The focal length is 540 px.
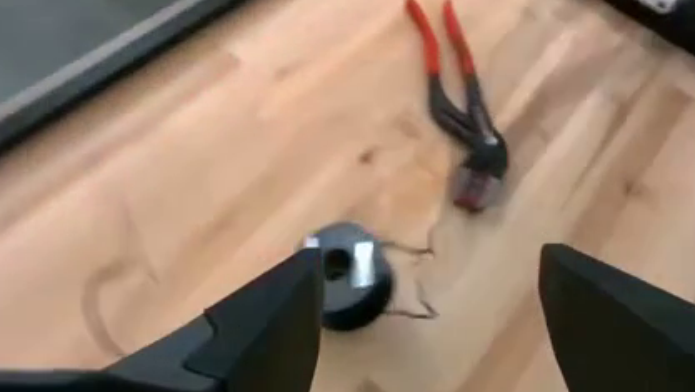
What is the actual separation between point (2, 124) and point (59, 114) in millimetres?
41

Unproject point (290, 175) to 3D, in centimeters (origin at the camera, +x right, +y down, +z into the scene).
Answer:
(-4.7, -1.7, 46.0)

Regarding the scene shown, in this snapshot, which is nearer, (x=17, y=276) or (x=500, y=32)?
(x=17, y=276)

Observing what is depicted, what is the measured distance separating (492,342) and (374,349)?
90 mm

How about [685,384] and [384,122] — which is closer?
[685,384]

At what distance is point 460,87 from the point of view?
1.719ft

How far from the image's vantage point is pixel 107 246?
0.415 m

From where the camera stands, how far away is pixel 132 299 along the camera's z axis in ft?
1.306

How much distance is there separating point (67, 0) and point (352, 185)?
4.847ft

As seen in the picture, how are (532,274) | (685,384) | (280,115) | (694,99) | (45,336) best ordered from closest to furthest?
(685,384) < (45,336) < (532,274) < (280,115) < (694,99)

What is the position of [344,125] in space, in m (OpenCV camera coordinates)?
(-0.002, -0.064, 0.490)

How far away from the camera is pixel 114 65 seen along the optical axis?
485 mm

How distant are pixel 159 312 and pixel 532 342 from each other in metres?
0.277

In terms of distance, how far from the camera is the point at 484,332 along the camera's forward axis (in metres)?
0.409

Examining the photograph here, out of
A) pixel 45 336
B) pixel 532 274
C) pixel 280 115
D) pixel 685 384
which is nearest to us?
pixel 685 384

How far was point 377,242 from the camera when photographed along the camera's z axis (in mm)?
426

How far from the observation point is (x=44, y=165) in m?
0.443

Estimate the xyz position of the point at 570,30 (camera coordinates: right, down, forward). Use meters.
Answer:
(0.252, -0.186, 0.588)

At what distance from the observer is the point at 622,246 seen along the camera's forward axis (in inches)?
18.00

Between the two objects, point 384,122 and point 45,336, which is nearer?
point 45,336

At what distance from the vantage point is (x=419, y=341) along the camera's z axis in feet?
1.316

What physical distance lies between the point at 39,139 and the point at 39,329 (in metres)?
0.162

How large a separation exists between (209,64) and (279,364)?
18.59 inches
